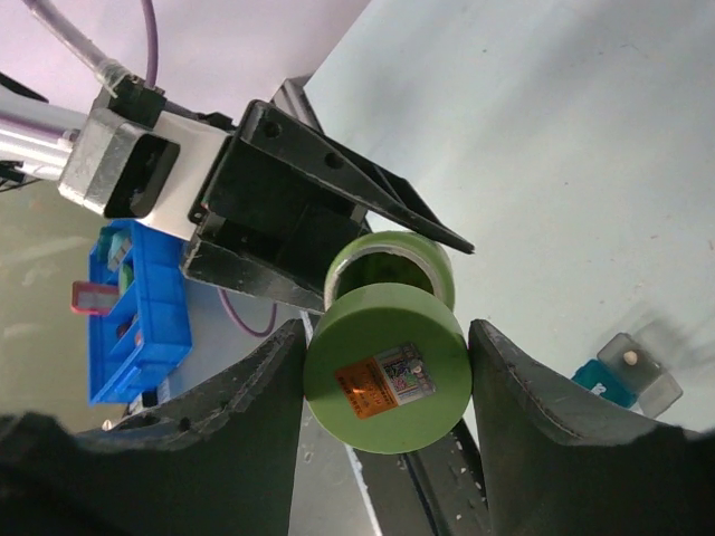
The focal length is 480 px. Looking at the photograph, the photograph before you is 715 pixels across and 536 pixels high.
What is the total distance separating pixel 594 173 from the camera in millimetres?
391

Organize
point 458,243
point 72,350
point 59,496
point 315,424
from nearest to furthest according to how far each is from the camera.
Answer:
point 59,496 → point 458,243 → point 315,424 → point 72,350

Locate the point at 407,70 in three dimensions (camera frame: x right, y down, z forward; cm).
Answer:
(6.2, -24.3, 58.8)

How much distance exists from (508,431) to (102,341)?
93.7cm

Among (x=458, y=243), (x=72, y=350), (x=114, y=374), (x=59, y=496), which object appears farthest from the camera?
(x=72, y=350)

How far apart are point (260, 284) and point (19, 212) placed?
4.633 feet

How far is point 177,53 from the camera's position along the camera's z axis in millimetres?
702

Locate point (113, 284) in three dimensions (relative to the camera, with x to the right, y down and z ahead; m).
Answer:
(-0.474, 0.032, 0.971)

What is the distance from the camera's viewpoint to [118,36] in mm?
664

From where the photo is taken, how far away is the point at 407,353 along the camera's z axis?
0.130 meters

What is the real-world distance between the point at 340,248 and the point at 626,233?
23.5 centimetres

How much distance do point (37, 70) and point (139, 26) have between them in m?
0.145

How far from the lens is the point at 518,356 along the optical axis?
0.349 ft

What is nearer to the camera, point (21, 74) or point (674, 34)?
point (674, 34)

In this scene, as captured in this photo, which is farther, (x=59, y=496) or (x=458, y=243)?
(x=458, y=243)

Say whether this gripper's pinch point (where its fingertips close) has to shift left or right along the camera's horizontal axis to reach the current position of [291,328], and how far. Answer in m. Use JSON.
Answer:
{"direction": "left", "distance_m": 0.028}

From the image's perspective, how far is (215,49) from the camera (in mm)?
712

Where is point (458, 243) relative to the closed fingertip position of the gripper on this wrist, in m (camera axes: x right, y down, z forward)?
(0.040, -0.030, 0.085)

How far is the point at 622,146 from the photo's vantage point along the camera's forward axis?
0.379m

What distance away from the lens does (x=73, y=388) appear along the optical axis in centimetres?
158.6

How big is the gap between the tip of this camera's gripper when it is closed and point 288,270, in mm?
137

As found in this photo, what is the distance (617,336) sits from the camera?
33.2 centimetres

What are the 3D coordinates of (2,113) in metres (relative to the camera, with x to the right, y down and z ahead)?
(-0.275, -0.120, 0.392)

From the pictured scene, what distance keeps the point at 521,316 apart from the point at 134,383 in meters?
0.659

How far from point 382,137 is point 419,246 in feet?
1.439

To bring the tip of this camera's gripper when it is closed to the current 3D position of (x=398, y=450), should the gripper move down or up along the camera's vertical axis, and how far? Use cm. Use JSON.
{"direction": "down", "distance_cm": 3.6}

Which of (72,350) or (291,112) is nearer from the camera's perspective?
(291,112)
